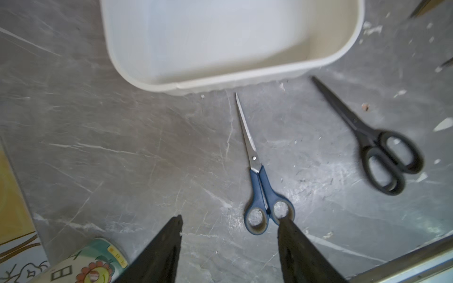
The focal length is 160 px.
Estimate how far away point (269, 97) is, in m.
0.210
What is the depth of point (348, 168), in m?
0.207
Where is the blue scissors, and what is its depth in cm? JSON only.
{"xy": [257, 171], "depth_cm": 20.9}
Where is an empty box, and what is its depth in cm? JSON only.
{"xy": [343, 48], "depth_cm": 14.8}
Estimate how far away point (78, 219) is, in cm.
21.5
